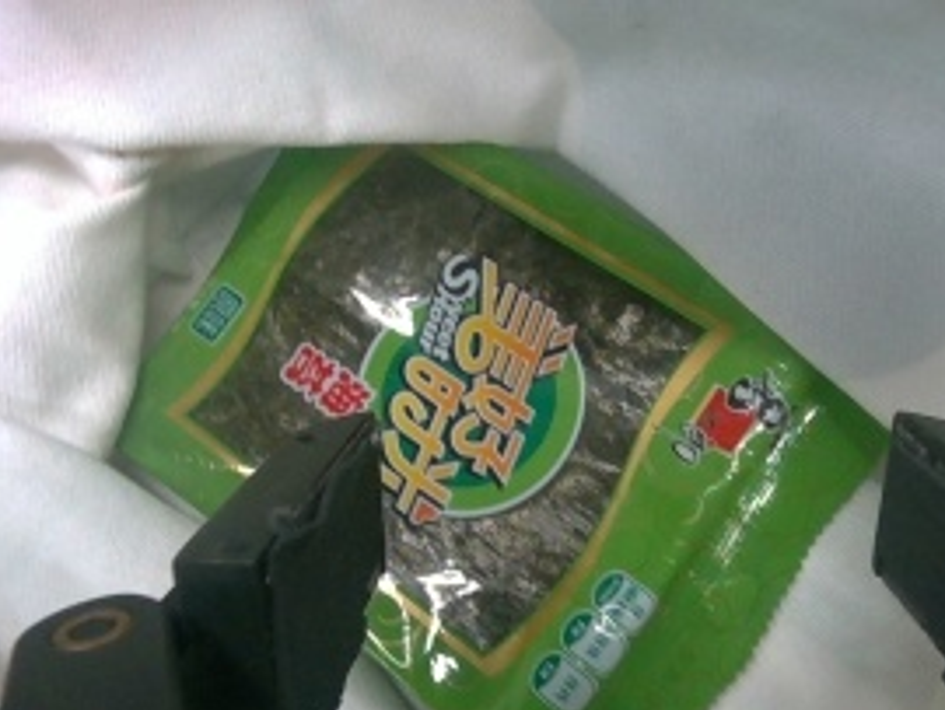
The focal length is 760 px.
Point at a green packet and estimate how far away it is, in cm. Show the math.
Pixel: (624, 452)
Edges: (244, 219), (747, 659)
Apparent size = sqrt((747 - 244)^2 + (659 - 219)^2) = 668 px
True size ≈ 15.1 cm
Distance from the camera = focal length * true size / apparent size = 760 * 15.1 / 668 = 17.2 cm
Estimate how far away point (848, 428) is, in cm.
15.7
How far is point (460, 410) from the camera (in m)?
0.166
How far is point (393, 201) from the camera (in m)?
0.176
